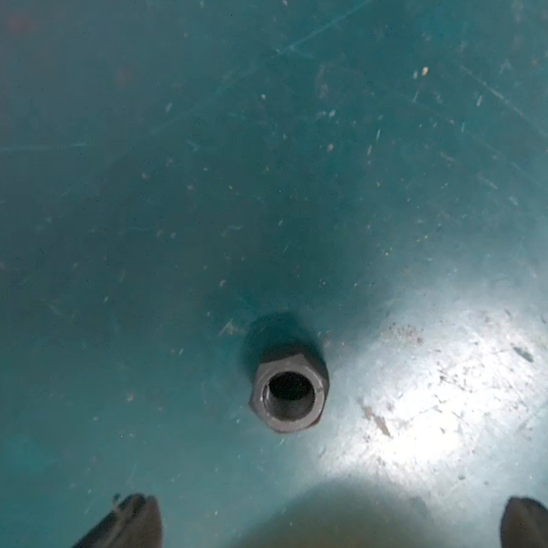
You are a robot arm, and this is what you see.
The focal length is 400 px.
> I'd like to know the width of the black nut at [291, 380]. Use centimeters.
Maybe 2.3 cm.
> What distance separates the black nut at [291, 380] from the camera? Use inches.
I'd estimate 5.3 in.
